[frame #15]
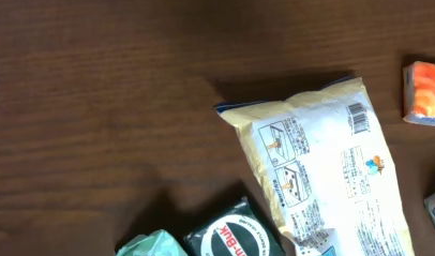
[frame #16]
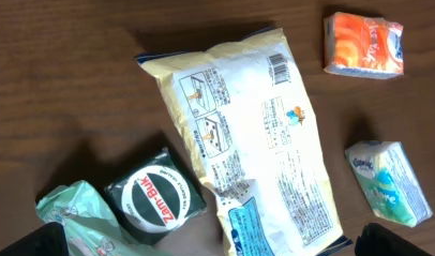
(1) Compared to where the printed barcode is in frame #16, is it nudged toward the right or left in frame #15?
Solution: right
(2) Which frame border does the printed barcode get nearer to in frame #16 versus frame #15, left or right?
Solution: left
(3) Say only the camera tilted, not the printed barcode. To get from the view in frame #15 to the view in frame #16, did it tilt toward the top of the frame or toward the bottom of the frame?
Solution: toward the bottom of the frame
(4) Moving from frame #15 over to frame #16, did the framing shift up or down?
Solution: down
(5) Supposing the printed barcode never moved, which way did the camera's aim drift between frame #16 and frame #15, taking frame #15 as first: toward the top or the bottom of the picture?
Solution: the bottom
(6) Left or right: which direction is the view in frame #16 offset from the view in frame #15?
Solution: right
